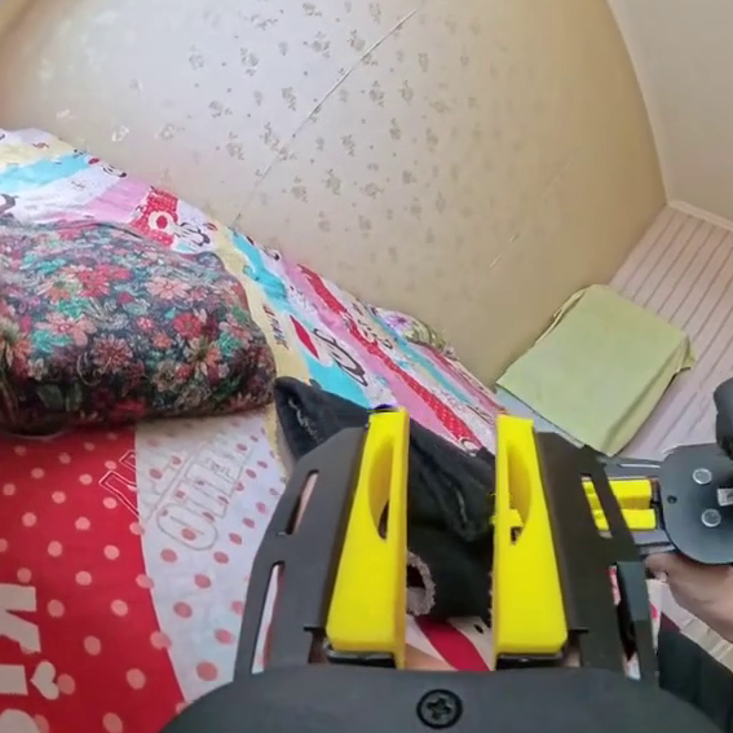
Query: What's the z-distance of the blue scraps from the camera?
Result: not visible
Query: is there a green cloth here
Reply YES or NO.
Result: YES
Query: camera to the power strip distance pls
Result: not visible
